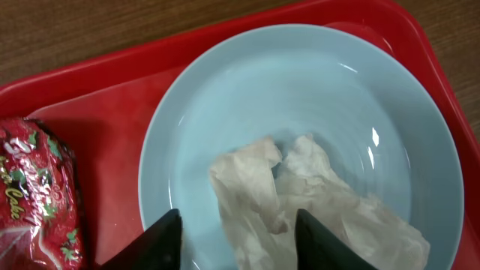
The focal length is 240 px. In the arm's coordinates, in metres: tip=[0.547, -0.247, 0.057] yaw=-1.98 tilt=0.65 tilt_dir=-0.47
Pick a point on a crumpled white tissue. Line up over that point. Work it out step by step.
Crumpled white tissue: pixel (301, 199)
Spot straight below the gripper: (235, 213)
Offset right in the picture ≈ 0.033 m
Offset up in the picture ≈ 0.008 m
Picture right, in the arm's axes = (cos(yaw), sin(yaw)) = (cos(-1.98), sin(-1.98)) = (-0.398, -0.917)
Picture up, in the arm's axes = (-sin(yaw), cos(yaw)) = (0.917, -0.398)
Move = offset right × picture right + offset up × picture up = 0.033 × (-0.398, -0.917) + 0.008 × (0.917, -0.398) = (-0.006, -0.033) m
New position = tip + move = (0.547, -0.247) + (-0.006, -0.033) = (0.541, -0.280) m
Length of the move = √((-0.006)² + (-0.033)²) = 0.034 m
Lined up before the move (within 0.02 m)? 0.034 ≥ 0.02, so no
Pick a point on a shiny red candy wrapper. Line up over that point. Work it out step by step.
Shiny red candy wrapper: pixel (34, 196)
Spot straight below the gripper: (235, 213)
Offset right in the picture ≈ -0.108 m
Offset up in the picture ≈ 0.007 m
Picture right, in the arm's axes = (cos(yaw), sin(yaw)) = (cos(-1.98), sin(-1.98)) = (-0.398, -0.917)
Picture up, in the arm's axes = (-sin(yaw), cos(yaw)) = (0.917, -0.398)
Move = offset right × picture right + offset up × picture up = -0.108 × (-0.398, -0.917) + 0.007 × (0.917, -0.398) = (0.049, 0.096) m
New position = tip + move = (0.547, -0.247) + (0.049, 0.096) = (0.596, -0.151) m
Length of the move = √(0.049² + 0.096²) = 0.108 m
Lined up before the move (within 0.02 m)? 0.108 ≥ 0.02, so no
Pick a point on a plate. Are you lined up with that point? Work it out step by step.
Plate: pixel (360, 112)
Spot straight below the gripper: (235, 213)
Offset right in the picture ≈ 0.083 m
Offset up in the picture ≈ 0.062 m
Picture right, in the arm's axes = (cos(yaw), sin(yaw)) = (cos(-1.98), sin(-1.98)) = (-0.398, -0.917)
Picture up, in the arm's axes = (-sin(yaw), cos(yaw)) = (0.917, -0.398)
Move = offset right × picture right + offset up × picture up = 0.083 × (-0.398, -0.917) + 0.062 × (0.917, -0.398) = (0.024, -0.101) m
New position = tip + move = (0.547, -0.247) + (0.024, -0.101) = (0.571, -0.348) m
Length of the move = √(0.024² + (-0.101)²) = 0.104 m
Lined up (within 0.02 m)? 0.104 ≥ 0.02, so no
